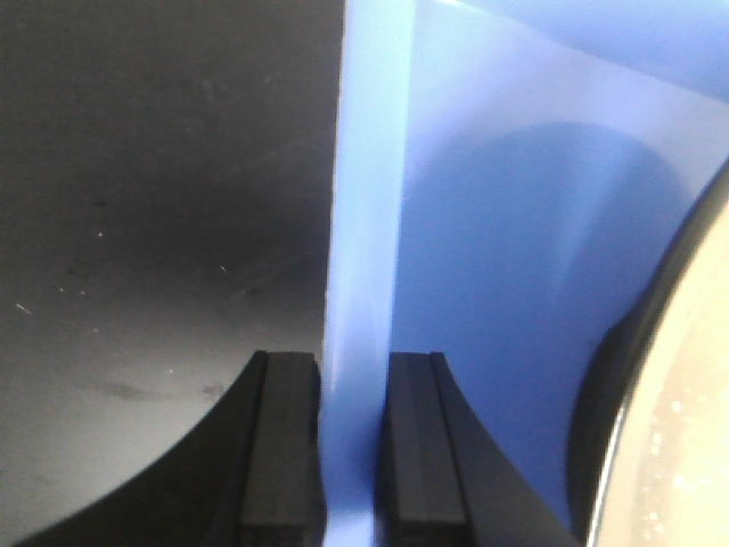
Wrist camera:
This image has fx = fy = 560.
Depth ordering question: pixel (x=116, y=223) in front of pixel (x=654, y=300) relative to the camera?
Nope

Tell me the distance between the camera and pixel (x=322, y=75). I need it in millimetres.
288mm

depth from camera for pixel (x=112, y=75)
I need it in millimetres.
270mm

